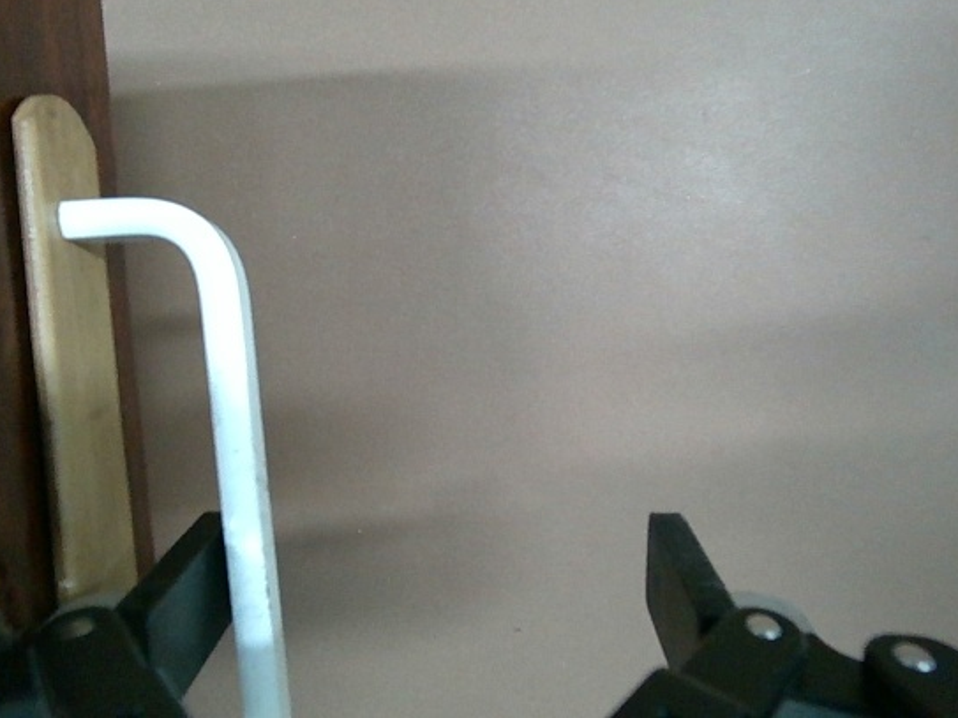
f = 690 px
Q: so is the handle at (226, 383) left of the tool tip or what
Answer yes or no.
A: Yes
